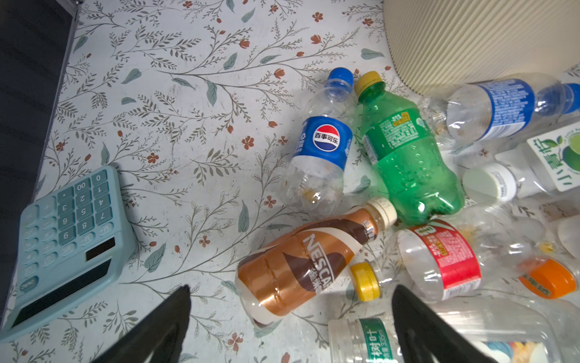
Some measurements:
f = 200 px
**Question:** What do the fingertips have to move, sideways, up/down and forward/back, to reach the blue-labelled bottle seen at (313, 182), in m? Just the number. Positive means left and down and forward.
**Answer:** -0.023, -0.005, 0.103

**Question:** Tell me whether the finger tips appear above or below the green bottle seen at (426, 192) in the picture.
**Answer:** below

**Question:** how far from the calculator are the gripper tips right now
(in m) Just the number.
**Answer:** 0.266

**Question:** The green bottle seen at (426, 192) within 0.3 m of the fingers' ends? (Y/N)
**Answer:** Y

